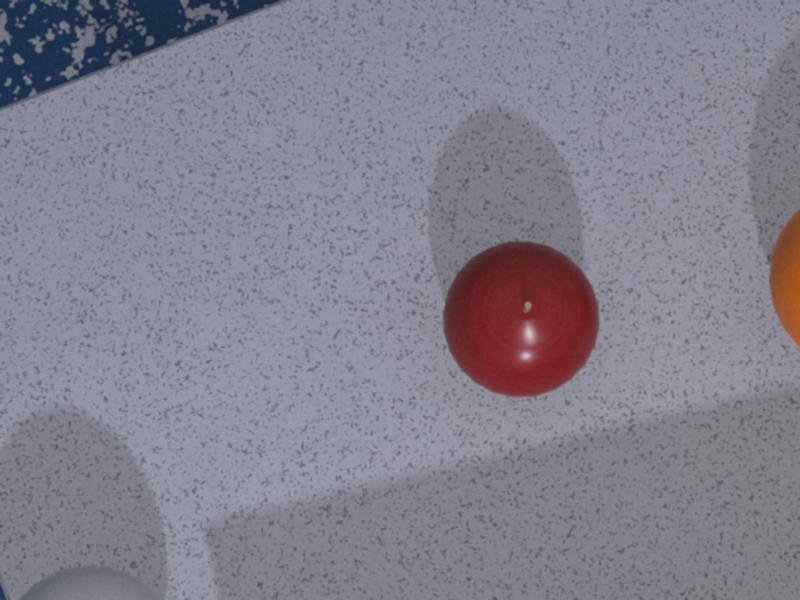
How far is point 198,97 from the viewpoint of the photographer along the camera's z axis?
0.701m

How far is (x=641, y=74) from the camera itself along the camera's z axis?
702 millimetres

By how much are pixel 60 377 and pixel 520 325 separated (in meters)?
0.193

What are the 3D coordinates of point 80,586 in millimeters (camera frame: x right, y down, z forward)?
(-118, 106, 618)

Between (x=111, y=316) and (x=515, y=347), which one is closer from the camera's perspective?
(x=515, y=347)

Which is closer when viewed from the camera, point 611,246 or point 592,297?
point 592,297

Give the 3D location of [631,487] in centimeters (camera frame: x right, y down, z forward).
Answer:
(9.4, 7.6, 67.7)

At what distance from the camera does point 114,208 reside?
0.694 metres

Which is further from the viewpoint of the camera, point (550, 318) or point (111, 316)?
point (111, 316)

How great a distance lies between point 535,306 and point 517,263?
0.019 meters

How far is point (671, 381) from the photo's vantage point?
683mm

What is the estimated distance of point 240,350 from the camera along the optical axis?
686 millimetres

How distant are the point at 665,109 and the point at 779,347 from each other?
0.360 ft

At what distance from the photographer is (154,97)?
2.301 ft

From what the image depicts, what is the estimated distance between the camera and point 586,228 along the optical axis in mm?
693

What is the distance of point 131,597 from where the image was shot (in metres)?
0.621

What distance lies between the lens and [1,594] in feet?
4.712

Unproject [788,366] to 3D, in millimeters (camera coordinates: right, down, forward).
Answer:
(159, 27, 684)

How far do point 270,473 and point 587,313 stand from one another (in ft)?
0.477

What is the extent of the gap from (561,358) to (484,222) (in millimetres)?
83

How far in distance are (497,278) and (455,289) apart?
2.0 centimetres
